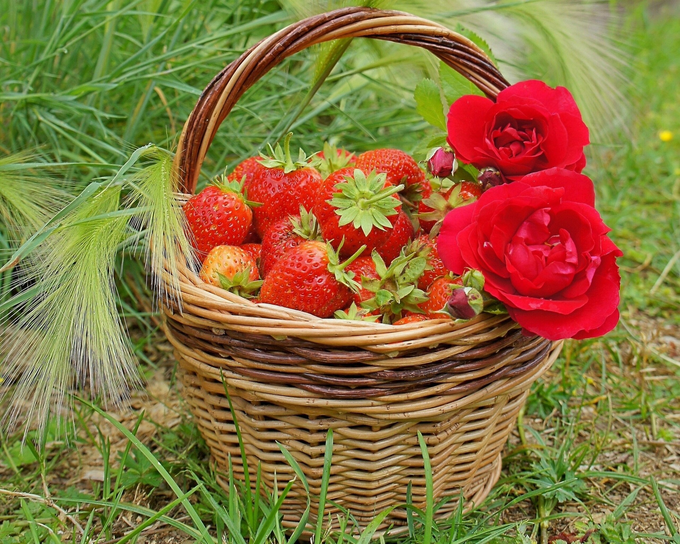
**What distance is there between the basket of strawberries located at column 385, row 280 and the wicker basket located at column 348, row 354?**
From the basket of strawberries located at column 385, row 280 to the wicker basket located at column 348, row 354 it is 5.1 centimetres.

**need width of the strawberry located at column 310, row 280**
The breadth of the strawberry located at column 310, row 280 is about 3.3 centimetres.

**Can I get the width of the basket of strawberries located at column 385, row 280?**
The basket of strawberries located at column 385, row 280 measures 19.2 centimetres across.

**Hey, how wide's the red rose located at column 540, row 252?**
The real width of the red rose located at column 540, row 252 is roughly 7.6 centimetres.

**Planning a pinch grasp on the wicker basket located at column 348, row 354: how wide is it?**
The real width of the wicker basket located at column 348, row 354 is roughly 16.6 centimetres.

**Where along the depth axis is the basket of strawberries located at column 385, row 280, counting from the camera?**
The camera sees the basket of strawberries located at column 385, row 280 at a depth of 42.3 centimetres.

